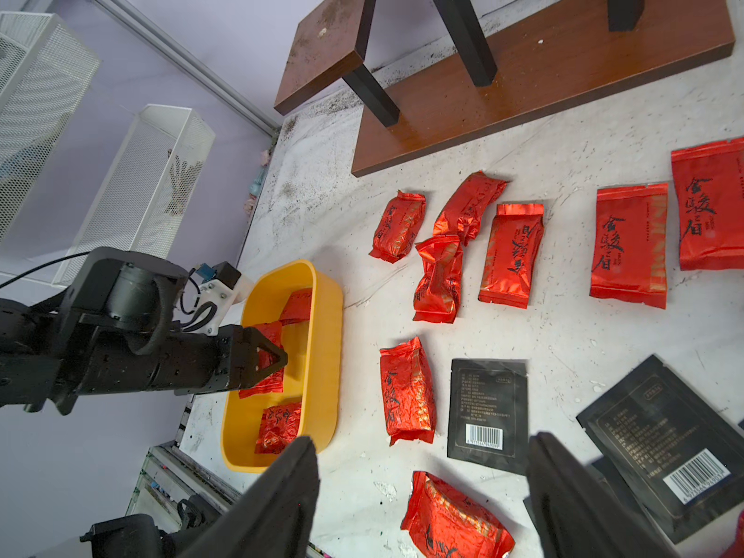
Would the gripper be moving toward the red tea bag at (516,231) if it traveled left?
Nope.
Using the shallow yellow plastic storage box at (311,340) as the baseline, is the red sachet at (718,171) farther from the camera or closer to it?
Closer.
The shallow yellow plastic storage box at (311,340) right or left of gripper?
Left.
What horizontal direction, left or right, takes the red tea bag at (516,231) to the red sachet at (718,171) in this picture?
Right.
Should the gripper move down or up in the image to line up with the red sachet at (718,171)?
Up.
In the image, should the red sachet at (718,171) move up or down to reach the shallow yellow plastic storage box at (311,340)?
Down.
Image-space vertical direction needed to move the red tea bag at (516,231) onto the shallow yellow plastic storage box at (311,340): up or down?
Down.
